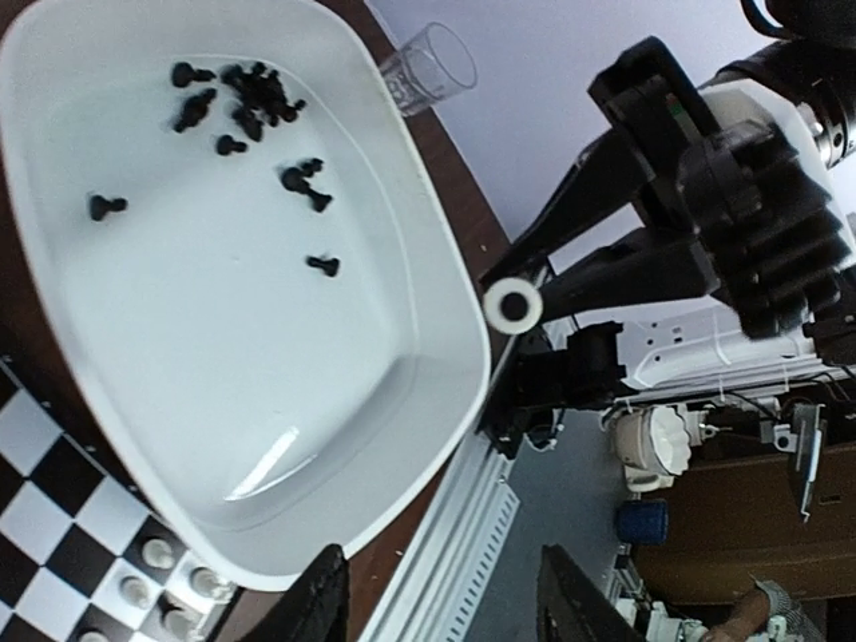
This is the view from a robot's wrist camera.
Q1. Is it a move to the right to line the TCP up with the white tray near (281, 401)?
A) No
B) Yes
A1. A)

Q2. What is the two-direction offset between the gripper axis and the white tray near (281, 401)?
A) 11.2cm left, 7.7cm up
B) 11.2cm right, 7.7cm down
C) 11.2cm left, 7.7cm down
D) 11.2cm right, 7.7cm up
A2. C)

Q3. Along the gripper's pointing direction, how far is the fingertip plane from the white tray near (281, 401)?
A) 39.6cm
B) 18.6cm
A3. B)

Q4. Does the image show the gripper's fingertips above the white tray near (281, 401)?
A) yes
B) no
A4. B)

